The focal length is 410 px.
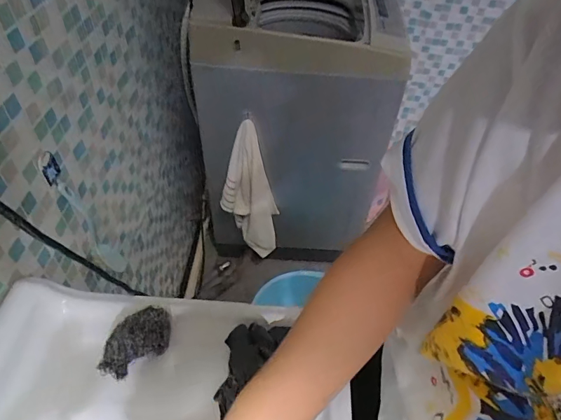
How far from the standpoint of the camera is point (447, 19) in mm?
1413

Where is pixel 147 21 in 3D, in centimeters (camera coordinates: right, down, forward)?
(-34.7, -49.5, 108.6)

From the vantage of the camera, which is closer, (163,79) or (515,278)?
(515,278)

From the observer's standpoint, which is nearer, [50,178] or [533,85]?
[533,85]

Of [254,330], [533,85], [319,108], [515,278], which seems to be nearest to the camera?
[533,85]

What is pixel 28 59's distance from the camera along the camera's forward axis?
0.592 meters

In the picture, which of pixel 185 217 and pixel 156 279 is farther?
pixel 185 217

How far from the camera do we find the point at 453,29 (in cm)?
144.4

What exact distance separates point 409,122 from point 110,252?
1395mm

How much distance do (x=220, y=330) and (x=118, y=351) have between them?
13.2cm

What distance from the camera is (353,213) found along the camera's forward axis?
1.464 metres

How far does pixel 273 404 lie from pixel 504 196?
236 millimetres

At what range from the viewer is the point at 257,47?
0.983m

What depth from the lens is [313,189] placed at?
135.2cm

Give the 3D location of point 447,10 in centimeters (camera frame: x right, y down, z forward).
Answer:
(57.9, -69.5, 138.6)

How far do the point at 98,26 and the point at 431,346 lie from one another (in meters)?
0.821

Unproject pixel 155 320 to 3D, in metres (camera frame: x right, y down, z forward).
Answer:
(-0.167, 0.148, 0.556)

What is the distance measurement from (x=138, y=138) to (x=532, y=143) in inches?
38.06

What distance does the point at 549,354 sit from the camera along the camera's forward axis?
0.243 meters

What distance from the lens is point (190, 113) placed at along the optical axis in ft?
4.540

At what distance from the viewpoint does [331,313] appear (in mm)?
361

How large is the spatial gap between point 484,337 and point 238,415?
19.9 centimetres

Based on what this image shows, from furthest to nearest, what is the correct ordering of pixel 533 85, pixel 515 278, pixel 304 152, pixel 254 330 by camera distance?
pixel 304 152 → pixel 254 330 → pixel 515 278 → pixel 533 85
